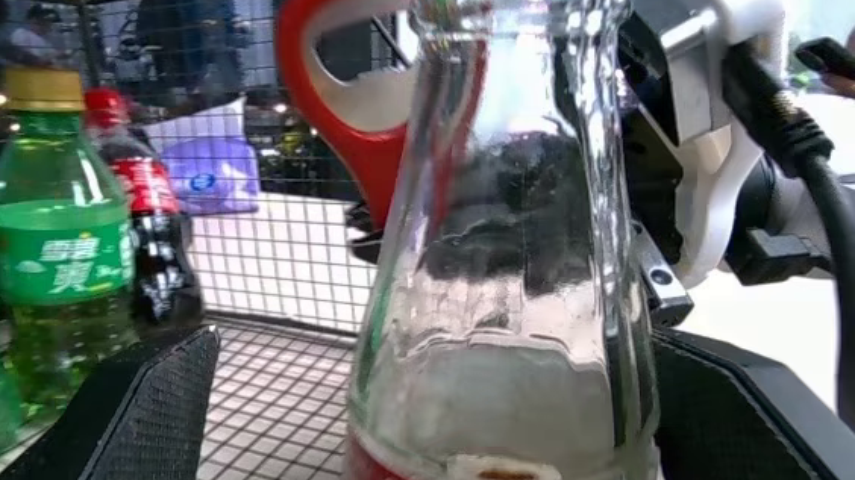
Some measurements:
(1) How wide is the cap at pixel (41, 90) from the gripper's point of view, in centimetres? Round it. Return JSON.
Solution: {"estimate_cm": 2}
